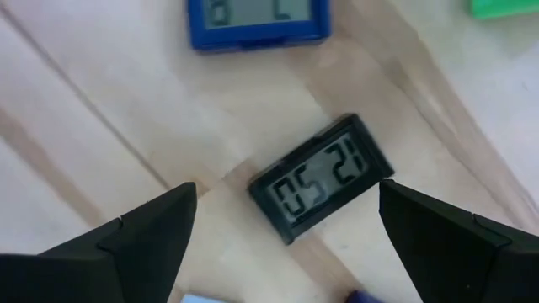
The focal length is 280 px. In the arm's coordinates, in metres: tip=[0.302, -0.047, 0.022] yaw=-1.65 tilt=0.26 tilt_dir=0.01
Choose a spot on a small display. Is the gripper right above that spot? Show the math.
Small display: at (332, 168)
Spot straight below the gripper: (291, 183)
Error right in the image ~ 0.020 m
Error up in the image ~ 0.007 m
Image right, in the arm's axes = (cos(yaw), sin(yaw)) = (cos(-1.65), sin(-1.65)) = (-0.079, -0.997)
Image up, in the arm's axes = (-sin(yaw), cos(yaw)) = (0.997, -0.079)
Move = error right * image right + error up * image up = 0.020 * (-0.079, -0.997) + 0.007 * (0.997, -0.079) = (0.005, -0.020) m
Goal = tip + move = (0.302, -0.047) + (0.005, -0.020) = (0.307, -0.067) m
Distance to move = sqrt(0.005**2 + (-0.020)**2) = 0.021 m
Lined up (within 0.02 m)? 0.021 >= 0.02, so no
